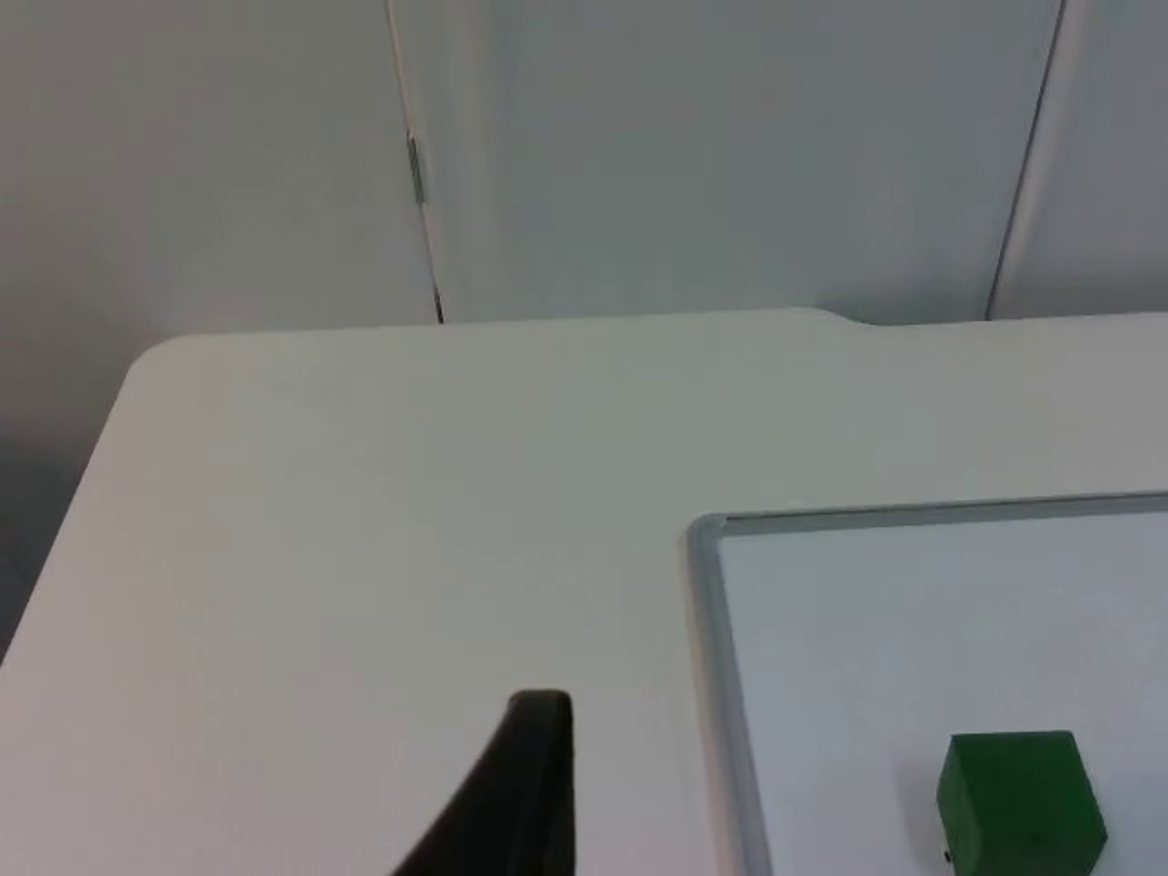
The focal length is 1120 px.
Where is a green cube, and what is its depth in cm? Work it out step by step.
Location: (1021, 796)
Endpoints: (938, 803), (1097, 803)
Apparent size = 1097 − 938 = 159 px
Physical size ≈ 6.5 cm
Depth = focal length × physical size ÷ apparent size = 1120 × 6.5 ÷ 159 = 45.8 cm
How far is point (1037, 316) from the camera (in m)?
0.81
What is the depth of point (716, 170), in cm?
72.1
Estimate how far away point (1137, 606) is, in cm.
57.7
